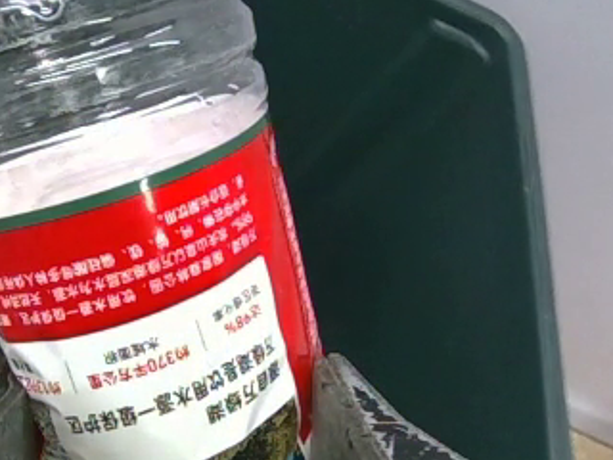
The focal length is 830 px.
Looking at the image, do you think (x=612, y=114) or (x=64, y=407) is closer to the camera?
(x=64, y=407)

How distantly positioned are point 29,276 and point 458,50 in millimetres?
376

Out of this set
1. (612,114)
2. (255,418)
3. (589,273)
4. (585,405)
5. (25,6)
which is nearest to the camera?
(25,6)

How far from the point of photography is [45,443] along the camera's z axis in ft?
0.358

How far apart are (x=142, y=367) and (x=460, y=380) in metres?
0.295

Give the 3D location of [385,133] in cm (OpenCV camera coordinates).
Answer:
(4.5, -5.7, 49.9)

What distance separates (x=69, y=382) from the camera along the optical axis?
0.111 meters

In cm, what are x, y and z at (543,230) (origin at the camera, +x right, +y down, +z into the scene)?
(10.5, 0.1, 38.5)

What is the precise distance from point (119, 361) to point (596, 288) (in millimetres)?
609

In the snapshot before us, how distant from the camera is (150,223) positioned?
0.343 ft

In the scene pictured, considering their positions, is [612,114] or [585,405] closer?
[612,114]

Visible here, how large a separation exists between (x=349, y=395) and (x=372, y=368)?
1.104 ft

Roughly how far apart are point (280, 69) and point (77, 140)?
381mm

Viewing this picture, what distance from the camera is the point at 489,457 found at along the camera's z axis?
0.353 metres

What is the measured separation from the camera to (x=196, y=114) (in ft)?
0.355

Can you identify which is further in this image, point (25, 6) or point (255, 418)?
point (255, 418)

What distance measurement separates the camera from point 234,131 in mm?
112

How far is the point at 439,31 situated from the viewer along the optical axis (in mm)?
445

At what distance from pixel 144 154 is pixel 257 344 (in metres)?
0.033

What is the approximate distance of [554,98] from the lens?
516mm

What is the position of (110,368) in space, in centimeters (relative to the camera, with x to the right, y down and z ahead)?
(-2.7, 1.9, 11.0)

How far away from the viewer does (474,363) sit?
38.1 cm

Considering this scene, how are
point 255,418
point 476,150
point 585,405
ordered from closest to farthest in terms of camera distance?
1. point 255,418
2. point 476,150
3. point 585,405
